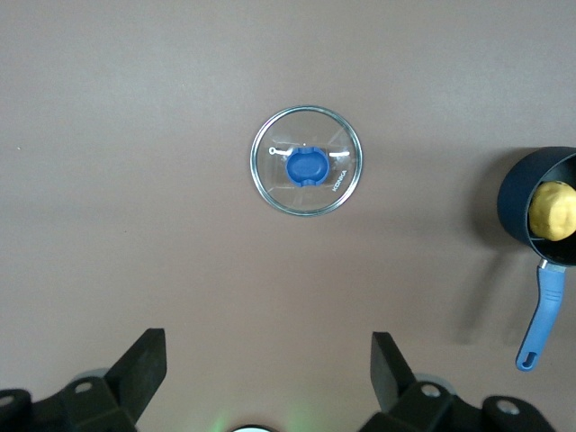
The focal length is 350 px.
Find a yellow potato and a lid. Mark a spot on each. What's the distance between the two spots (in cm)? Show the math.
Yellow potato: pixel (553, 206), depth ≈ 49.3 cm
Lid: pixel (307, 152), depth ≈ 48.9 cm
Difference across the image ≈ 35.9 cm
Depth difference = 49.3 − 48.9 = 0.4 cm
Total distance = √(difference across the image² + depth difference²) = √(35.9² + 0.4²) = 35.9 cm
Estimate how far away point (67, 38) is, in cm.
50.6
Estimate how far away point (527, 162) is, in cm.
51.3
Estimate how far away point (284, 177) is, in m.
0.554
